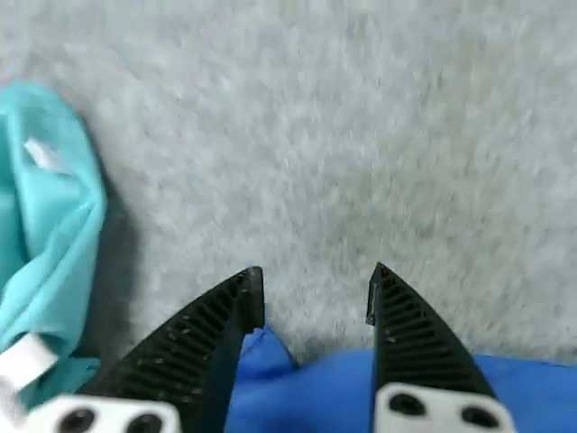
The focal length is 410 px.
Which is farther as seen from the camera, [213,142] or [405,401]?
[213,142]

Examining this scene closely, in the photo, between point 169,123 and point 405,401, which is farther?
point 169,123

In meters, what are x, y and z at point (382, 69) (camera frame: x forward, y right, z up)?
(0.193, 0.049, 0.066)

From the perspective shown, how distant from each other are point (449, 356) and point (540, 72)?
0.165m

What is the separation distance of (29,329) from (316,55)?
0.529 feet

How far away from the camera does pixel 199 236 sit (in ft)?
0.605

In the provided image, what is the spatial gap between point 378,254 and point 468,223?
0.146 feet

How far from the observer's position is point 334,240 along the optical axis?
18.7 centimetres

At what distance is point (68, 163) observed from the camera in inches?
6.69

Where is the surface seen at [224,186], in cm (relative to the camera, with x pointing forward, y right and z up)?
(18.7, -2.5, 1.1)

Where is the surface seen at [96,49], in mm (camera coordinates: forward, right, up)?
(189, -83, 74)

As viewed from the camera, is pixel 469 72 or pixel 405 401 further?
pixel 469 72

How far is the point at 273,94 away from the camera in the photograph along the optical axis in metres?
0.191

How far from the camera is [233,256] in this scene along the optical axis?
18.5 cm

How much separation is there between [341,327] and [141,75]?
0.146 m

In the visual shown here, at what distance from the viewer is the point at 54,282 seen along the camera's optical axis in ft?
0.466

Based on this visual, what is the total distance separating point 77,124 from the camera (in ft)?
0.588

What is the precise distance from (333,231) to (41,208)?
0.121 m

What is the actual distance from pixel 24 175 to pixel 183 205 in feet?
0.205

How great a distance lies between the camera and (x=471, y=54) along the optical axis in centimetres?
19.4

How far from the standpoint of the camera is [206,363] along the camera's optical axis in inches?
3.56
